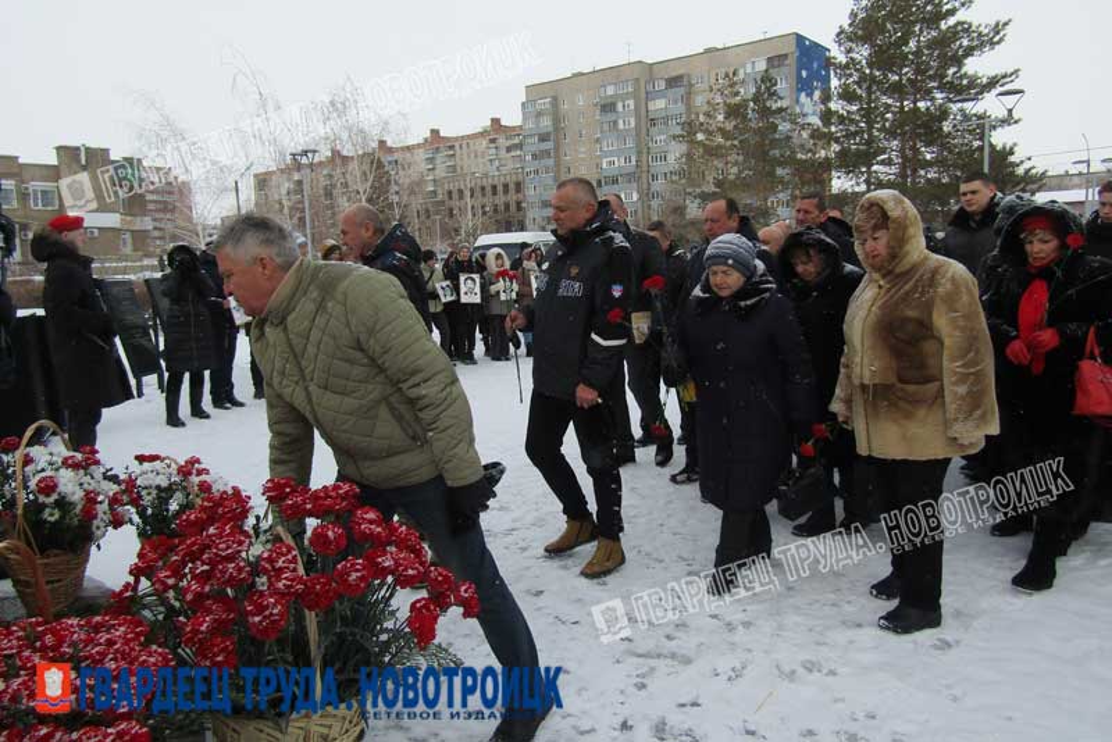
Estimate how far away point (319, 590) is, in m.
2.20
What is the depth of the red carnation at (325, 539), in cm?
234.6
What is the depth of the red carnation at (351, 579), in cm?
224.6
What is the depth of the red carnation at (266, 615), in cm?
213.9
